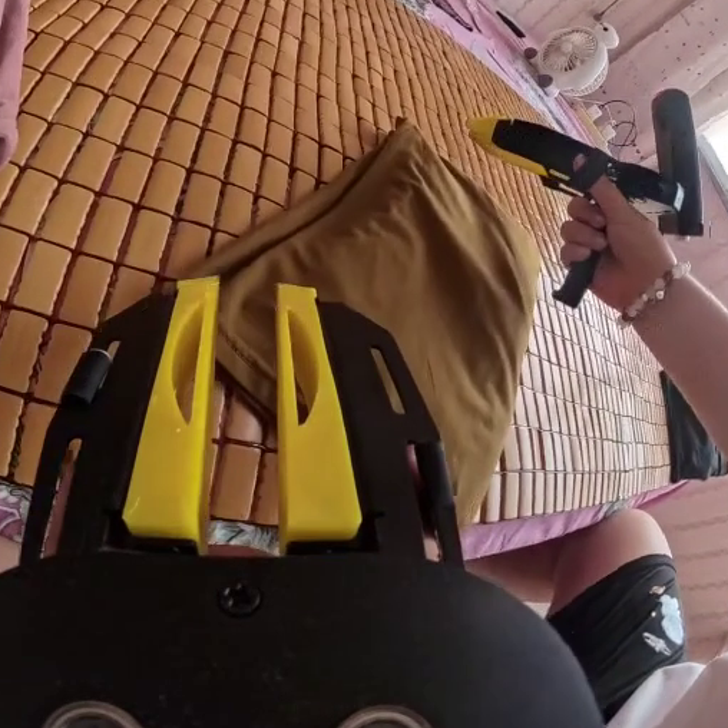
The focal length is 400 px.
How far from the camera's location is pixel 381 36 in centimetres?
49.6

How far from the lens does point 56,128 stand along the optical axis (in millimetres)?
171

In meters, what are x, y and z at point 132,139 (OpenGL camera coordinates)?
(-0.148, 0.145, -0.205)

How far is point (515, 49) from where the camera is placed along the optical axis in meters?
1.096

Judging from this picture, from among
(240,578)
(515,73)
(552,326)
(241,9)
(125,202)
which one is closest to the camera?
(240,578)

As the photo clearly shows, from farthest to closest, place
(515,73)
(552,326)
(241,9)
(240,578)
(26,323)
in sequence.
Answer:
(515,73), (552,326), (241,9), (26,323), (240,578)

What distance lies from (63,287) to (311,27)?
0.436 m

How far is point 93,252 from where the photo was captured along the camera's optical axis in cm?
18.1

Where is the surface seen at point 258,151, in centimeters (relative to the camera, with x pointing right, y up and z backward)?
(-7.6, 16.1, -27.0)

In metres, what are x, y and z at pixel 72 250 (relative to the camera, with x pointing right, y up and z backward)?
(-0.157, 0.058, -0.174)

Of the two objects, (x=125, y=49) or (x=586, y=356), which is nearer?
(x=125, y=49)

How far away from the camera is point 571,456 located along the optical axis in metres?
0.460

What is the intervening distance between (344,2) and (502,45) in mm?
833

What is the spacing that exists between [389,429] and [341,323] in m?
0.033

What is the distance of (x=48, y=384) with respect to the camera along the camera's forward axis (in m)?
0.157

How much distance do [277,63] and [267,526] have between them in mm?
399

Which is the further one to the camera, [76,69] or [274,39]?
[274,39]

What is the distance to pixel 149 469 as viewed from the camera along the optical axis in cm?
6.6

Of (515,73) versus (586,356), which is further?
(515,73)

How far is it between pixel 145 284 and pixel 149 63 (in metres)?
0.195

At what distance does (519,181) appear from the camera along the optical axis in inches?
24.05

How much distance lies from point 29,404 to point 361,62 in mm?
516

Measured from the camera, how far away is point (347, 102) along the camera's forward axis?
36.8 centimetres
